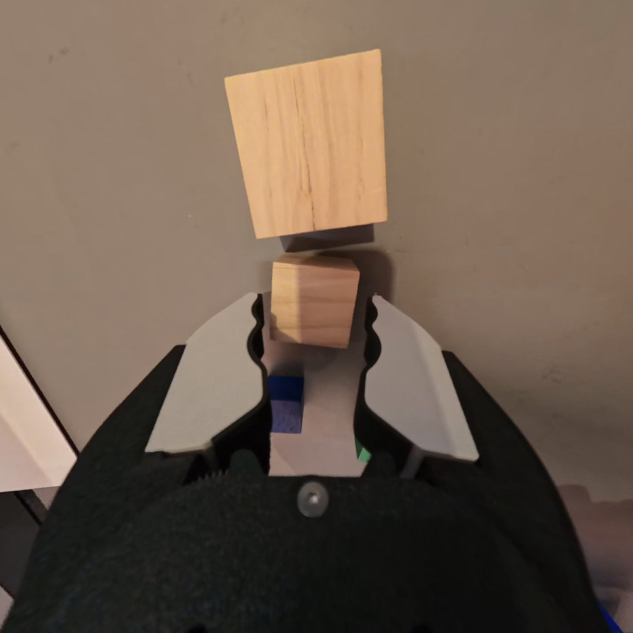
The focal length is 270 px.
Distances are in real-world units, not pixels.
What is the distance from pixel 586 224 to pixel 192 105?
21.3 centimetres

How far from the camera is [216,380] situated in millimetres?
78

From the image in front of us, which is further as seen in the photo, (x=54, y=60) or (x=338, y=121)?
(x=54, y=60)

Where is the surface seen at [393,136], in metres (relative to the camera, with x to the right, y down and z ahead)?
(0.038, -0.089, 0.132)

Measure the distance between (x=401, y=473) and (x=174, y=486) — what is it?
0.053 metres

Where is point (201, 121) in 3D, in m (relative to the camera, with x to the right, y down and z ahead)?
(-0.057, -0.097, 0.132)

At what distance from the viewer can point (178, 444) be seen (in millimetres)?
61

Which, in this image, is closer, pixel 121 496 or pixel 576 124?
pixel 121 496

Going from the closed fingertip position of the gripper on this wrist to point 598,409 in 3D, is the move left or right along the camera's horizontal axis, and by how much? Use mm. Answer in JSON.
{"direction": "right", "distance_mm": 195}

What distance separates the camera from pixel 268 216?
10.0 cm

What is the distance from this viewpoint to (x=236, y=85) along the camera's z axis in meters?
0.086

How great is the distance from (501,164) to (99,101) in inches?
7.95

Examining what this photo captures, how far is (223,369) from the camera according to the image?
81 mm

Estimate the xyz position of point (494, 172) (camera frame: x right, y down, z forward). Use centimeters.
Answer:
(9.1, -7.4, 13.6)

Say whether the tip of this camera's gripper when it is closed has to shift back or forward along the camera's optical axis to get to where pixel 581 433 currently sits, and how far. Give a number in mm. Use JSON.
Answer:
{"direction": "forward", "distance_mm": 46}

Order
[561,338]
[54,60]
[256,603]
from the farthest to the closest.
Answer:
[561,338] > [54,60] > [256,603]

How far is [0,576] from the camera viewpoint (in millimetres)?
276

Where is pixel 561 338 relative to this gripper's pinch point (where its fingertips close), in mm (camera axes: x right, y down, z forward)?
(154, 24, 22)

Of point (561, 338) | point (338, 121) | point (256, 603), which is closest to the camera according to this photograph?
point (256, 603)

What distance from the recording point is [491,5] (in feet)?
0.373

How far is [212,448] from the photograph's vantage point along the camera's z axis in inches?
2.43

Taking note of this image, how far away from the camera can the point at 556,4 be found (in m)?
0.113

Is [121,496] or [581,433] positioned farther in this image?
[581,433]

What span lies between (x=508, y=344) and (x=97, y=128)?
0.261 metres

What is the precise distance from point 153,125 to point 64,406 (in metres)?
0.203

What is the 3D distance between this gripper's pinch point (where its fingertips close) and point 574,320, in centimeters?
15.9

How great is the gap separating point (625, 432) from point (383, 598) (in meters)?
0.261
